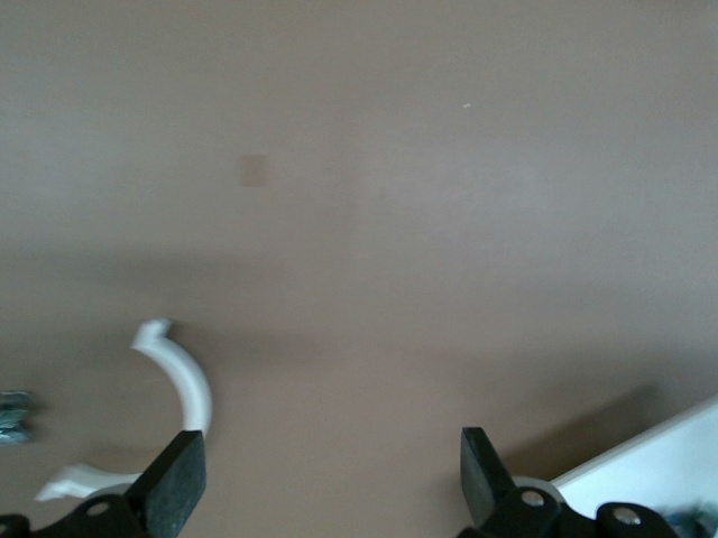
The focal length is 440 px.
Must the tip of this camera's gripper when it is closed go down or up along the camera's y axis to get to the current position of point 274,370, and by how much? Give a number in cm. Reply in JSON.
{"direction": "down", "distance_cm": 3.4}

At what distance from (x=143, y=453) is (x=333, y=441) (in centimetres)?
19.0

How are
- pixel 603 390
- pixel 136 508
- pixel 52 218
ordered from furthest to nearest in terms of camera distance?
pixel 603 390
pixel 52 218
pixel 136 508

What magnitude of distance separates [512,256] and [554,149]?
115mm

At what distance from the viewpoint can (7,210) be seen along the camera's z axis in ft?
1.276

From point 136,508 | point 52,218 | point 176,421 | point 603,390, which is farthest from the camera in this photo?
point 603,390

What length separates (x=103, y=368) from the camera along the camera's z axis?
0.415 m

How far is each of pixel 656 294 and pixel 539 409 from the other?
0.587 ft

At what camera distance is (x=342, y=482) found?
1.493 feet

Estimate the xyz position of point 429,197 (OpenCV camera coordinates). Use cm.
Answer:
(6.6, -7.5, 42.8)

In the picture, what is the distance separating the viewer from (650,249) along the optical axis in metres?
0.460

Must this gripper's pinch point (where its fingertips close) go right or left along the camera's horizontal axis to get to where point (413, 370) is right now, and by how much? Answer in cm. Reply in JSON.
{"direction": "right", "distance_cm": 6.3}

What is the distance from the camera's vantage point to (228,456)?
43.9cm

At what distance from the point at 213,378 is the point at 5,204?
24.4cm

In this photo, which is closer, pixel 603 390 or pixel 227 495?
pixel 227 495

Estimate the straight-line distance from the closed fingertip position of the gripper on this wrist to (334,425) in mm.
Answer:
298

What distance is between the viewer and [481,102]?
0.422m

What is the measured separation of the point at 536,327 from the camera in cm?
45.7

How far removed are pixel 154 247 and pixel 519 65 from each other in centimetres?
39.2

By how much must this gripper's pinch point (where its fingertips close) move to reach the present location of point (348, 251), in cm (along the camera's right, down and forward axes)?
(-0.4, -8.4, 26.2)

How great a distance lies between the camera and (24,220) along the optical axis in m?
0.391

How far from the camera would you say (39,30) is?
0.374m

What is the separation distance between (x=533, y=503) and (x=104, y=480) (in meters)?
0.456

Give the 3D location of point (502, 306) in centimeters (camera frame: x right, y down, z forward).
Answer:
(14.5, 3.4, 45.0)

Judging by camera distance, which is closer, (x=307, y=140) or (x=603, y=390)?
(x=307, y=140)

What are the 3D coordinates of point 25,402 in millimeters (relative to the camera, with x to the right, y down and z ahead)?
(-321, 123, 410)
